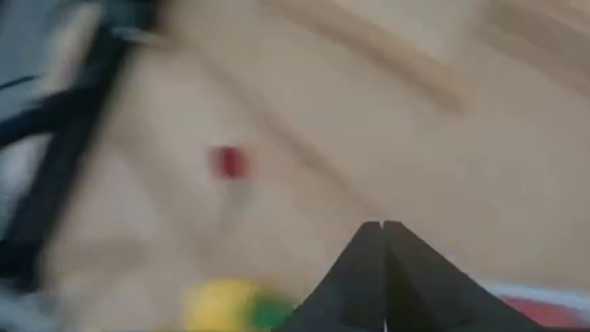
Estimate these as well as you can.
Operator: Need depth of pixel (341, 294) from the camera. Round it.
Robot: Pixel (341, 294) sits about 7 cm away.
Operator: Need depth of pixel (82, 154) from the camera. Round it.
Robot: Pixel (82, 154) sits about 52 cm away.
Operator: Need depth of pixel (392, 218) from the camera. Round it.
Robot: Pixel (392, 218) sits about 26 cm away.
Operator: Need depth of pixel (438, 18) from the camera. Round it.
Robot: Pixel (438, 18) sits about 25 cm away.
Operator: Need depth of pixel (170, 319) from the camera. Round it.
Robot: Pixel (170, 319) sits about 39 cm away.
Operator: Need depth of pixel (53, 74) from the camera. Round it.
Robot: Pixel (53, 74) sits about 59 cm away.
